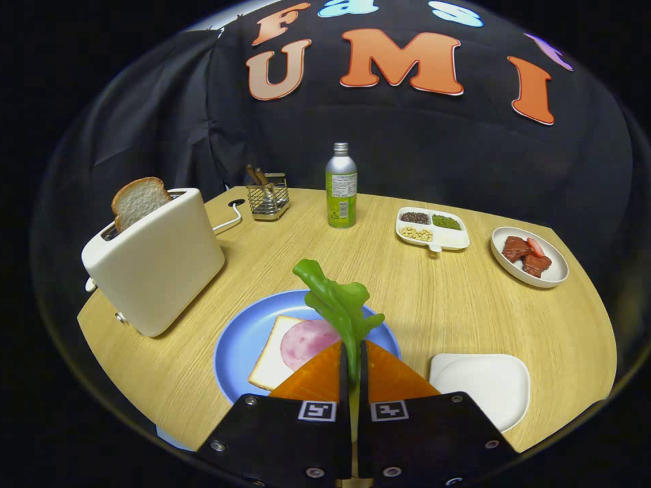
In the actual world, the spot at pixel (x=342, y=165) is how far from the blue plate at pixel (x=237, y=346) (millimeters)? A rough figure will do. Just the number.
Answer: 375
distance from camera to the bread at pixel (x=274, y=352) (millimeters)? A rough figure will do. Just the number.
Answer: 201
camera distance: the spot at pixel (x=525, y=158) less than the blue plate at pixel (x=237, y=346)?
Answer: No
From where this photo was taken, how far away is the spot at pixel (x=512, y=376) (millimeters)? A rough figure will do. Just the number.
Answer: 140
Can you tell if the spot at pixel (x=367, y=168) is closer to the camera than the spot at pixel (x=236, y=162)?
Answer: Yes
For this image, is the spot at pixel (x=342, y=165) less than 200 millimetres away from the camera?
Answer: No
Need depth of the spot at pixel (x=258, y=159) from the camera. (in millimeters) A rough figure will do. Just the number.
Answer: 892
